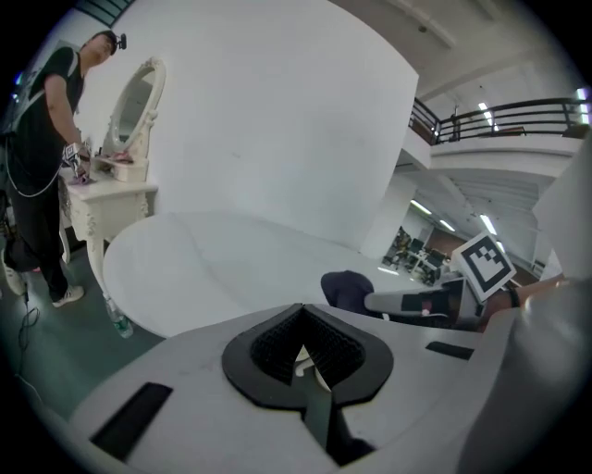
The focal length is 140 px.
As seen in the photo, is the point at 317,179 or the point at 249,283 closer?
the point at 249,283

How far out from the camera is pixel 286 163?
0.610 meters

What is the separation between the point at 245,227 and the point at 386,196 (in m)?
4.005

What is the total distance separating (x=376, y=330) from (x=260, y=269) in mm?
296

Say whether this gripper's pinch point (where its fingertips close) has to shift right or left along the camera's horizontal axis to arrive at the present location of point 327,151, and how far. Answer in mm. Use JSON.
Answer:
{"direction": "right", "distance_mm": 117}

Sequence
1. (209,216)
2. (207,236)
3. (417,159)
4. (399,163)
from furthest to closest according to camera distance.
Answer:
(399,163) > (417,159) > (209,216) > (207,236)

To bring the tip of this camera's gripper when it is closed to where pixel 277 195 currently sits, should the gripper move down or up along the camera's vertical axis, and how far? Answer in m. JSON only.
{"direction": "up", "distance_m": 0.252}

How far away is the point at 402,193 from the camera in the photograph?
3428 millimetres

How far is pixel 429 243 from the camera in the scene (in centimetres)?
437.6

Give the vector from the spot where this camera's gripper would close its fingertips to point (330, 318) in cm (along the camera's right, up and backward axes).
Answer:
(1.1, 0.1, 2.8)

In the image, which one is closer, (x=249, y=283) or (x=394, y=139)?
(x=249, y=283)

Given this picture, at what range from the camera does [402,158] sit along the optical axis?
8.541 feet

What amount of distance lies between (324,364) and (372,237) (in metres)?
4.223

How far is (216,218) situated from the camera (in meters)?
0.507

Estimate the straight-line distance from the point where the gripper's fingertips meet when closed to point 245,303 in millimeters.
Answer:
166

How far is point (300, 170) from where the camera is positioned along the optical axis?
2.052ft

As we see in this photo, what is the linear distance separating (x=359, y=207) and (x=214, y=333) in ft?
2.501

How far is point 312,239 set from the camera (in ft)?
2.181

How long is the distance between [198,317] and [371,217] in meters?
0.810

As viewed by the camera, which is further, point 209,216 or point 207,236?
point 209,216

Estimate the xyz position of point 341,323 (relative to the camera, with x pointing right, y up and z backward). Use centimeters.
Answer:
(2.4, -5.2, -7.4)

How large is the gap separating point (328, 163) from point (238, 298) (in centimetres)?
65.6

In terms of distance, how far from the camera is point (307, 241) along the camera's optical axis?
62.2 centimetres

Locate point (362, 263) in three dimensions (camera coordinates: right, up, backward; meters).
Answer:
(0.278, -0.121, -0.608)

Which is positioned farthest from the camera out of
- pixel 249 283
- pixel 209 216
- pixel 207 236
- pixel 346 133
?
pixel 346 133

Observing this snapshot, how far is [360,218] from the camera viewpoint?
724 millimetres

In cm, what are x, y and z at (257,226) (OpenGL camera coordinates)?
(-18.7, 4.5, -58.1)
